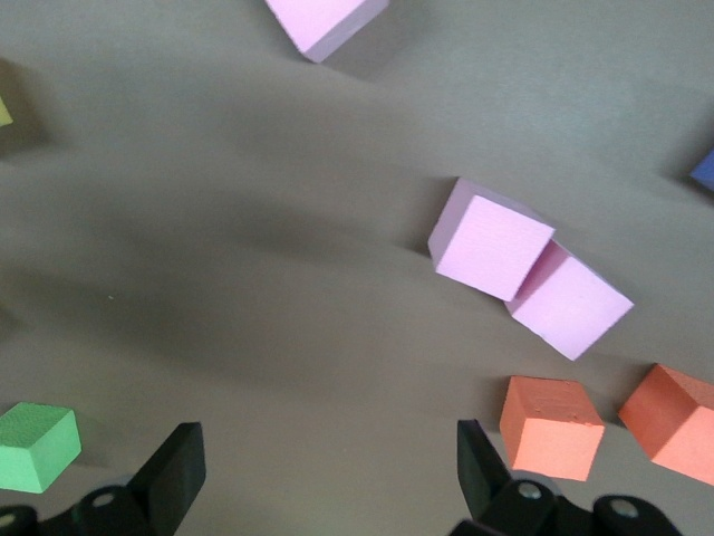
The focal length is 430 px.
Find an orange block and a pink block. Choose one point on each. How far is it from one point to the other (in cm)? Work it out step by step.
Orange block: pixel (551, 423), depth ≈ 34.2 cm
Pink block: pixel (486, 240), depth ≈ 29.0 cm
Difference in the image plane ≈ 15.8 cm
Depth difference = 34.2 - 29.0 = 5.2 cm
Distance = sqrt(difference in the image plane^2 + depth difference^2) = sqrt(15.8^2 + 5.2^2) = 16.6 cm
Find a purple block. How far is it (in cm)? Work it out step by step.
Pixel: (566, 304)
Edges: (542, 337), (593, 271)
Size in the image = sqrt((593 - 542)^2 + (337 - 271)^2) = 83 px
Actual size ≈ 5.8 cm
Distance = focal length * actual size / size in the image = 430 * 5.8 / 83 = 30.0 cm
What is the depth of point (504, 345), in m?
0.39
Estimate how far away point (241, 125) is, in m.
0.34
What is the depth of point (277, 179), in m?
0.35
